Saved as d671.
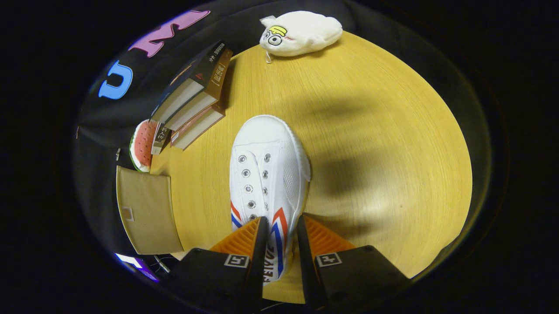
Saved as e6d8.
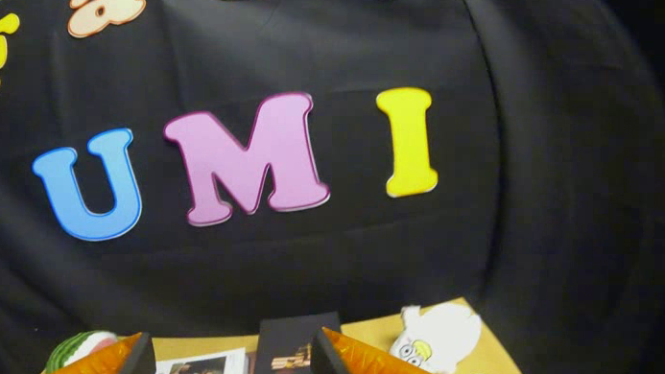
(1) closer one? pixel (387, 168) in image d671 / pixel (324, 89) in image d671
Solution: Pixel (387, 168) in image d671
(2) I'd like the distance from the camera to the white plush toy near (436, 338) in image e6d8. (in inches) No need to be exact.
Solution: Roughly 20 in
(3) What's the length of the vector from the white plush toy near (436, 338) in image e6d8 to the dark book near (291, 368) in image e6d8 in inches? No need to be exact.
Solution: Roughly 11 in
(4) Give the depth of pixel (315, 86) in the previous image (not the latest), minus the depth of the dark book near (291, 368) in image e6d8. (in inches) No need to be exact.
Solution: -11 in
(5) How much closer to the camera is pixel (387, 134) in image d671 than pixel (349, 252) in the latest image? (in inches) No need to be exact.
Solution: 28 in
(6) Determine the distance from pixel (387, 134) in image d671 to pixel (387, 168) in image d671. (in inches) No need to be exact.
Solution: Roughly 2 in
